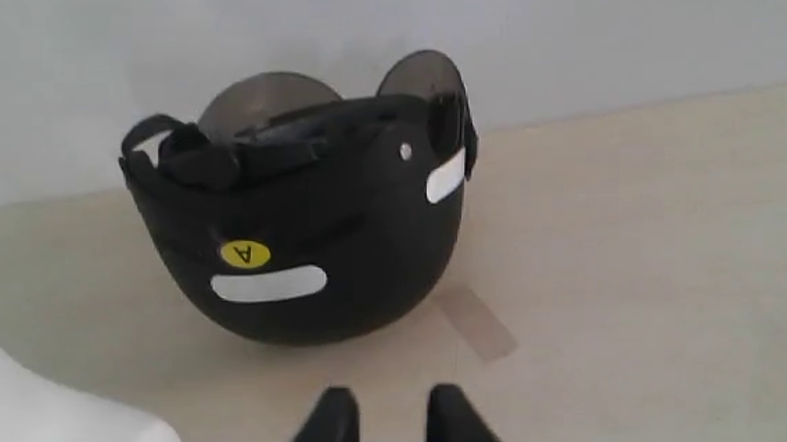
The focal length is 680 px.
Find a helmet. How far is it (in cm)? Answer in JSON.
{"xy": [308, 245], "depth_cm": 36.1}
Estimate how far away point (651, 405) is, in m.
0.397
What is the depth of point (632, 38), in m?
0.596
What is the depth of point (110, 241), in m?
0.683
